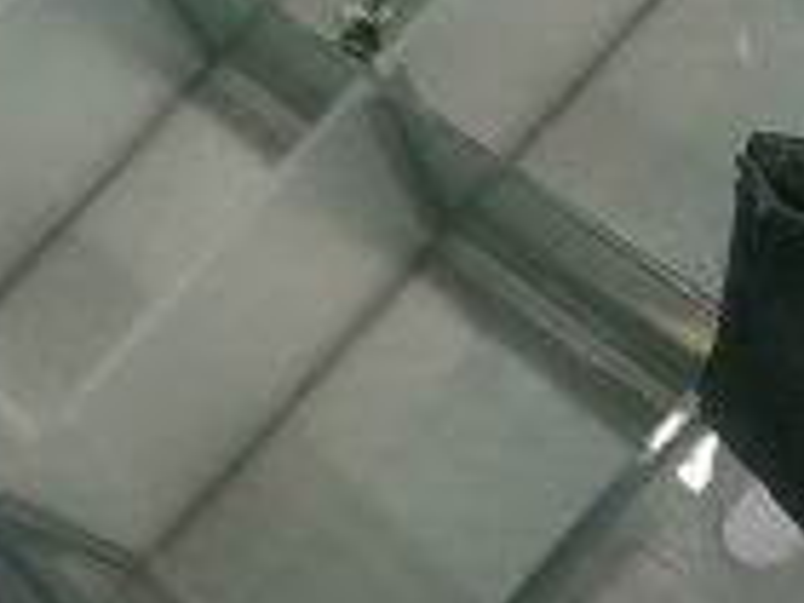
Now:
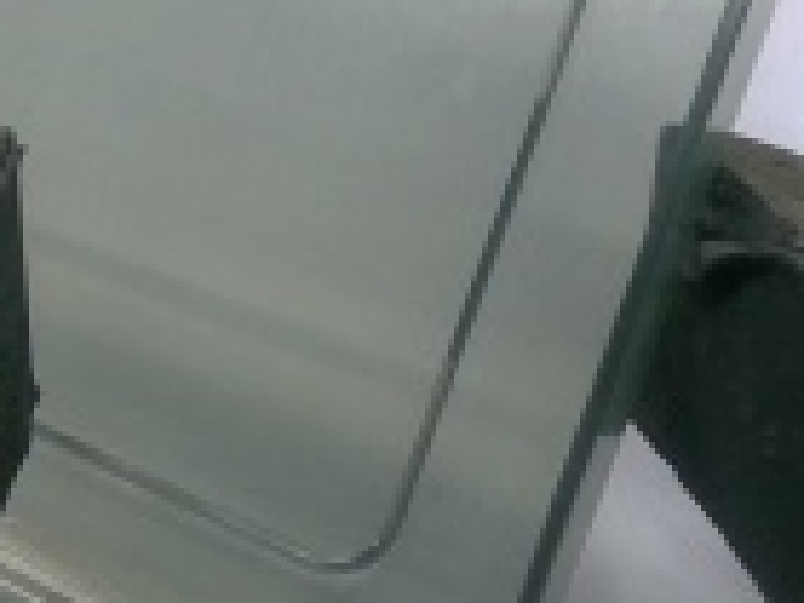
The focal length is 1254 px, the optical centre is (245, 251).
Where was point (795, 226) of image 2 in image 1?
on the gripper
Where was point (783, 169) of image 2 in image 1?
on the gripper
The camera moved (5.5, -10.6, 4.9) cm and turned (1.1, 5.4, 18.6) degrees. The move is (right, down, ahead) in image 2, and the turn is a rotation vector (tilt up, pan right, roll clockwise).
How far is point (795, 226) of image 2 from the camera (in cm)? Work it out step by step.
Same point in image 1: it moves with the camera, so can't triangulate
Depth ≈ 8.3 cm
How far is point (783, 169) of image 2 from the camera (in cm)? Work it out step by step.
Same point in image 1: it moves with the camera, so can't triangulate
Depth ≈ 9.3 cm
